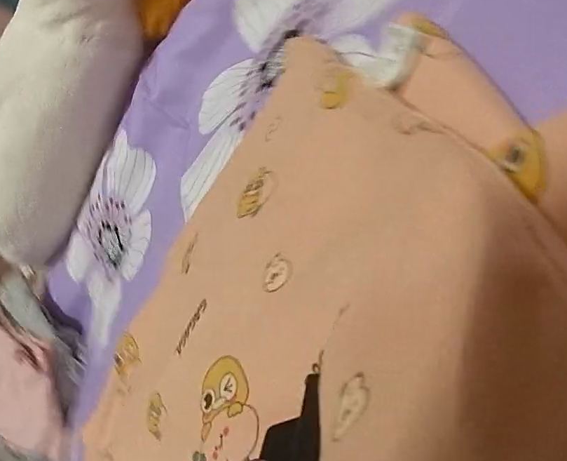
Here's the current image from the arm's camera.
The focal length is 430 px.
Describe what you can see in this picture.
A peach cloth printed with yellow cartoon ducks lies on purple bedding with large white flowers, next to a soft white object, with a black gripper tip at the bottom edge.
Could you estimate how far the point located at (561, 454) is from the camera, in cm? Roughly is fine.
Its depth is about 5 centimeters.
Less than 14 centimeters from the camera: is that where the spot at pixel (558, 246) is? Answer yes or no.
yes
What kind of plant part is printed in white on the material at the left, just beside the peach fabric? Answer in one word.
Flower
Which is at a greater distance from the camera, the spot at pixel (164, 436) or the spot at pixel (435, 59)?
The spot at pixel (164, 436) is further away.
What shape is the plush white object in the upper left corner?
It is long and rounded, like a soft cylinder with a rounded end.
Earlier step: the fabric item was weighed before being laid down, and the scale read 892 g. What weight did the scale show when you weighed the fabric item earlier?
The scale showed 892 g.
What's the range from the camera to the spot at pixel (139, 83), in cm? Roughly is fine.
It's roughly 40 centimeters from the lens.
